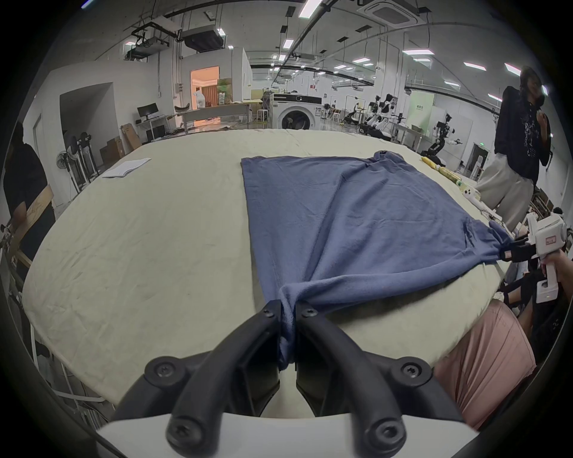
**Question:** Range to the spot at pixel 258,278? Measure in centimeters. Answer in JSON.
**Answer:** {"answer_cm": 17.8}

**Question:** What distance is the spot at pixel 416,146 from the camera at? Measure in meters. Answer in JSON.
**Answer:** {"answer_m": 3.957}

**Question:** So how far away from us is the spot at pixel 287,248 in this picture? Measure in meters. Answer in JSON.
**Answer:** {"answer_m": 0.211}

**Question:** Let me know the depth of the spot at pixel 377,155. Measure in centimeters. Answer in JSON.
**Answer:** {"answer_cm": 51.4}

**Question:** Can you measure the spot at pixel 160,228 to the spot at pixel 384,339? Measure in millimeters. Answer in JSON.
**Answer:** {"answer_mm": 340}

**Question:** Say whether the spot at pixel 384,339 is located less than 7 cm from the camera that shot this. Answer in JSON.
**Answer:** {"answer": false}

